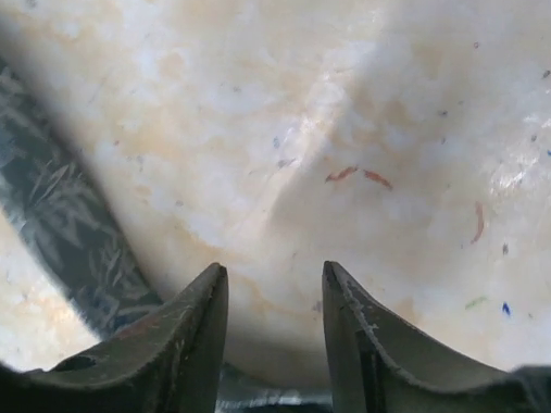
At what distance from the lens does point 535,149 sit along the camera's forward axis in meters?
0.134

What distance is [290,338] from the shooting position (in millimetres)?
189

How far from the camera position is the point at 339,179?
6.18 inches

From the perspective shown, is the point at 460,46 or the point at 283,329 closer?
the point at 460,46

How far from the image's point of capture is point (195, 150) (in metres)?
0.171

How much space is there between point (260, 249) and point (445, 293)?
6.8 cm

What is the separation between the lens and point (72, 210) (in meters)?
0.179

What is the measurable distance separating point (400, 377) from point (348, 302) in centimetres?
4.3

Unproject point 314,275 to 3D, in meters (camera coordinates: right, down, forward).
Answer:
(0.015, 0.026, 0.174)

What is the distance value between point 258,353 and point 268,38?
12.5 centimetres

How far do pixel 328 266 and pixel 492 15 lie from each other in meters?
0.086

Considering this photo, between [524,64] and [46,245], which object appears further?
[46,245]

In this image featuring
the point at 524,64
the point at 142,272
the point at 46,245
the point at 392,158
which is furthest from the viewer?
the point at 142,272

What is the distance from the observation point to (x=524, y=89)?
0.129 meters

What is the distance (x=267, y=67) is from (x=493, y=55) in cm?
6.7

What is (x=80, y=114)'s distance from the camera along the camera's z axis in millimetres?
181

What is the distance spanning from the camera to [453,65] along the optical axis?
0.133 m

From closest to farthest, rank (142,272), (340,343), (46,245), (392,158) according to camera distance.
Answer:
(340,343) < (392,158) < (46,245) < (142,272)

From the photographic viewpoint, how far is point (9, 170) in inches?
6.57

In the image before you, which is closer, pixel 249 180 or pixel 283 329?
pixel 249 180

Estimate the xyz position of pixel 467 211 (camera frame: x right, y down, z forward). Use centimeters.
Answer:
(6.1, 0.2, 14.7)

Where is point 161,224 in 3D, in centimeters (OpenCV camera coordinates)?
(-4.5, 0.7, 18.8)

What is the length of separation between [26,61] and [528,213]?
18.6 cm
